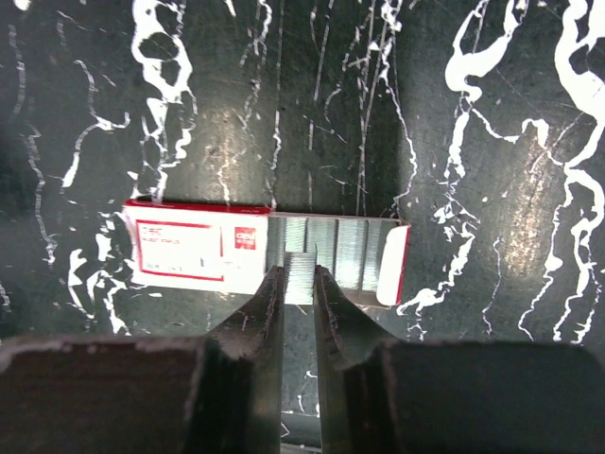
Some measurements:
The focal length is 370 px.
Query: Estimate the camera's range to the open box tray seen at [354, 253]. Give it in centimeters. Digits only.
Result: 16.5
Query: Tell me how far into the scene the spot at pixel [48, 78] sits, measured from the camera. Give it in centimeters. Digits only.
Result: 16.5
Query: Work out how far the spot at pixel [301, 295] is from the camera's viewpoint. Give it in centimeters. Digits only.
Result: 15.7
